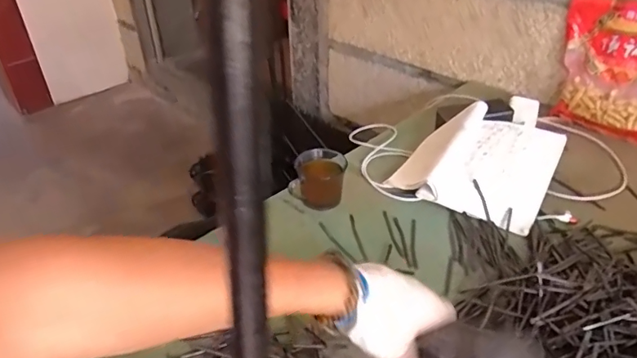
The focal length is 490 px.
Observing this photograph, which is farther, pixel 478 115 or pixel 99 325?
pixel 478 115

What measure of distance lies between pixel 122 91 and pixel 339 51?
5.053ft

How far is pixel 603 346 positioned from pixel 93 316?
18.32 inches

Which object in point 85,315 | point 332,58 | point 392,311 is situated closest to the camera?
point 85,315

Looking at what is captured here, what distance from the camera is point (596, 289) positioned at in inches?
21.01

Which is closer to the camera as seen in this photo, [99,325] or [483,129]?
[99,325]

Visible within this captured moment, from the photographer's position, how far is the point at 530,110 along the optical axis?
91.5 centimetres

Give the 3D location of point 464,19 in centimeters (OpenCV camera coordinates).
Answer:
(31.0, -33.9, 103.2)

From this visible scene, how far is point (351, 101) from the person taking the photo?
1.454 metres

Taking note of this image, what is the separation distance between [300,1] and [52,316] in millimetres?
1305

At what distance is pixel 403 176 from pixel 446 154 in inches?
3.02

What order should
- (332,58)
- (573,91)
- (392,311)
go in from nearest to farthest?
(392,311) < (573,91) < (332,58)

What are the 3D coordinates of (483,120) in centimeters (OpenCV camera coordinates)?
(28.4, -10.0, 83.3)

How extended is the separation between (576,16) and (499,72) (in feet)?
0.612

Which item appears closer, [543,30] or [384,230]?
[384,230]

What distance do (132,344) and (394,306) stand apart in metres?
0.201

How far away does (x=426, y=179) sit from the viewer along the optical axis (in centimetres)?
71.2

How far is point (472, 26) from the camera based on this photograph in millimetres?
1034

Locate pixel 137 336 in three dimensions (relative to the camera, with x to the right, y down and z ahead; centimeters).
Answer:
(-10.7, 9.3, 28.7)

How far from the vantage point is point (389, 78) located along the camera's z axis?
1.316m

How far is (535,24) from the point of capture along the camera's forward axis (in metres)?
0.970

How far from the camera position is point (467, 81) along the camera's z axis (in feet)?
3.627

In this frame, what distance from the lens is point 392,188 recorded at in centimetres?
76.7
